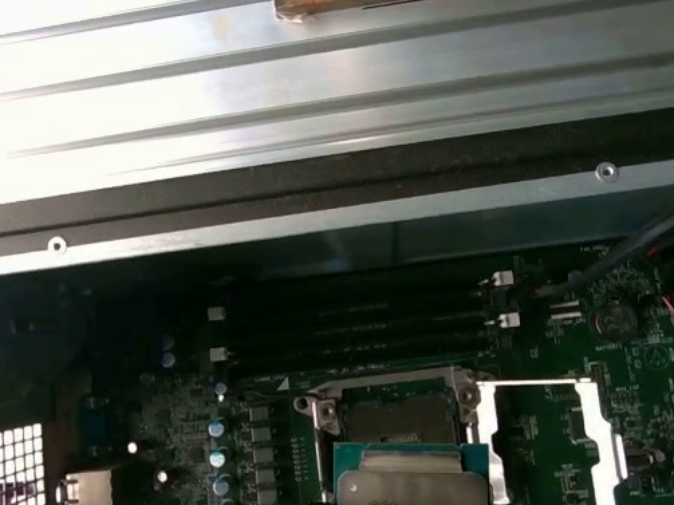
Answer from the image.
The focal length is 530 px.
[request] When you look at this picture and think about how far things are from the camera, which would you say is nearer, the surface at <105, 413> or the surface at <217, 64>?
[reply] The surface at <105, 413>
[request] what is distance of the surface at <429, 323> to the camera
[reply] Approx. 26.7 cm
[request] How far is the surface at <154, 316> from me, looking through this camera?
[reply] Approx. 28.3 cm
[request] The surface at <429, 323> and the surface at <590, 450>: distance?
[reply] Approx. 10.0 cm
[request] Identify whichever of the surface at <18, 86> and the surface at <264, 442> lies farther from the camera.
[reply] The surface at <18, 86>
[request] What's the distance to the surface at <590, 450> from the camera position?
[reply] Approx. 25.1 cm
